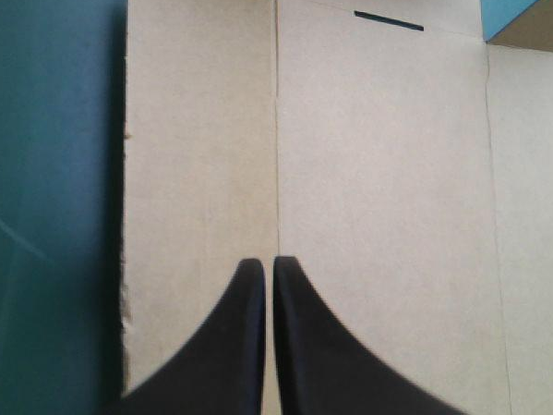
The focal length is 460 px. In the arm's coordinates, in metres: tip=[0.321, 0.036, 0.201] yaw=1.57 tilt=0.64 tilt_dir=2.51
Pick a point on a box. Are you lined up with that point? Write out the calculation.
Box: at (369, 204)
Going straight down, the gripper lands at: (170, 268)
Offset right in the image ≈ 0.128 m
Offset up in the image ≈ 0.032 m
Image right, in the arm's axes = (cos(yaw), sin(yaw)) = (cos(1.57), sin(1.57)) = (0.001, 1.000)
Image up, in the arm's axes = (-sin(yaw), cos(yaw)) = (-1.000, 0.001)
Move = offset right × image right + offset up × image up = 0.128 × (0.001, 1.000) + 0.032 × (-1.000, 0.001) = (-0.032, 0.128) m
New position = tip + move = (0.321, 0.036) + (-0.032, 0.128) = (0.289, 0.164) m
Distance to move = √((-0.032)² + 0.128²) = 0.132 m
Lined up (within 0.02 m)? 0.132 ≥ 0.02, so no
